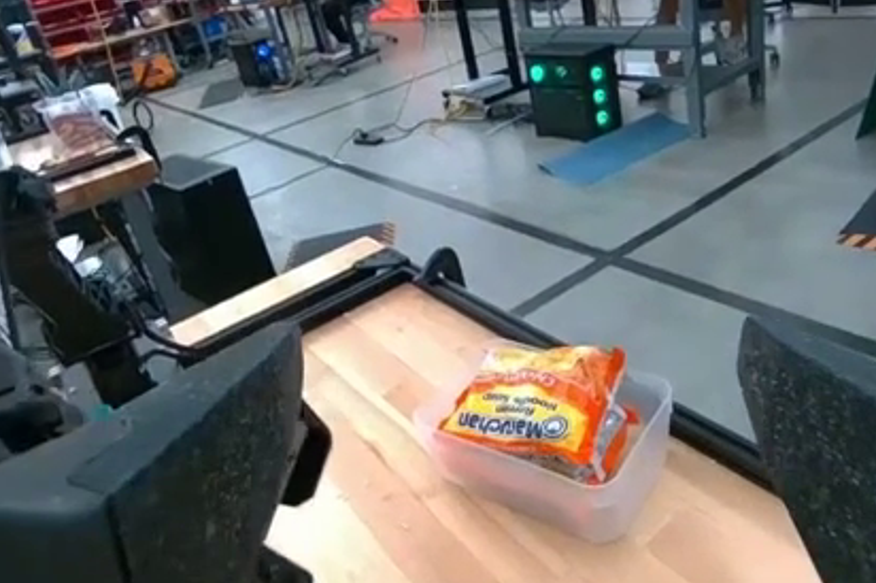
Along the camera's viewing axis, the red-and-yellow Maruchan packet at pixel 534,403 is 53.0 cm out.
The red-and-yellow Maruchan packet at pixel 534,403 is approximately 11.8 cm in width.
